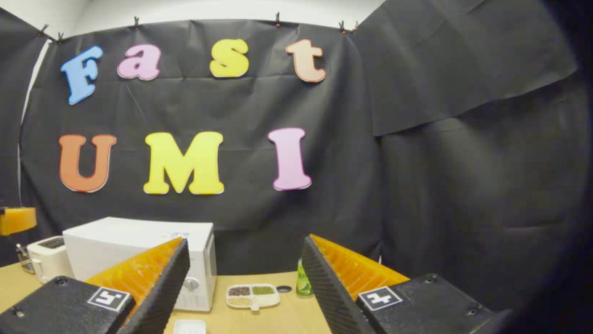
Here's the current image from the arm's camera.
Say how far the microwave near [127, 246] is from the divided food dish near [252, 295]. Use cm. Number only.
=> 41.1
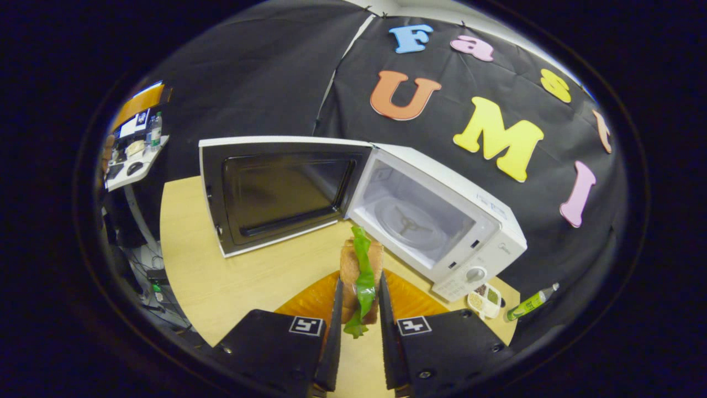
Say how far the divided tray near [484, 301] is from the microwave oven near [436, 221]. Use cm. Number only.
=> 38.4
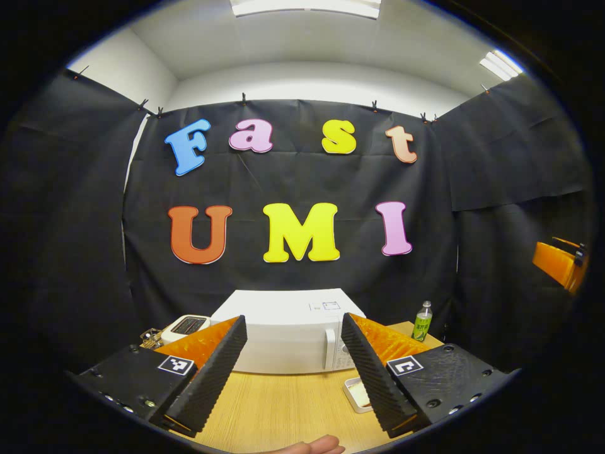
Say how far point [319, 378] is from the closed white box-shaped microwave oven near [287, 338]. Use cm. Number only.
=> 21.0
